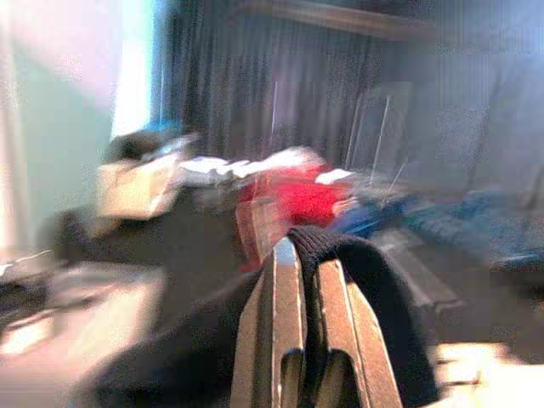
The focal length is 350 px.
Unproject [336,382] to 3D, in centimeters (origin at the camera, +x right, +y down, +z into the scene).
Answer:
(1.1, 3.3, 6.3)

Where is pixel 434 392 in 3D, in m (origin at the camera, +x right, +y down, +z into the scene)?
(0.046, 0.054, 0.098)

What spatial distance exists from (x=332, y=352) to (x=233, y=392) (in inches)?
0.79

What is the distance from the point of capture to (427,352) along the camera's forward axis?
4.02 inches

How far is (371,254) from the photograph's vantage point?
0.099 m

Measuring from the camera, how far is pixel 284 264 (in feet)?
0.257

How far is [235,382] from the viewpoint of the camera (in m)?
0.065

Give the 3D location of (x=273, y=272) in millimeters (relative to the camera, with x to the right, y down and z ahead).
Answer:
(0, 15, 76)

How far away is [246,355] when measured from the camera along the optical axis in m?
0.067

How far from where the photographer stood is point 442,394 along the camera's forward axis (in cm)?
10.5

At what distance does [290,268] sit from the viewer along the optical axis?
7.8 cm

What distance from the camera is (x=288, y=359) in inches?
2.40

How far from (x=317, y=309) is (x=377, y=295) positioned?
0.035 meters

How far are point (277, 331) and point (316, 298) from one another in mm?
13

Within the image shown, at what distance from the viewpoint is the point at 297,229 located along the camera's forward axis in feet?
0.324
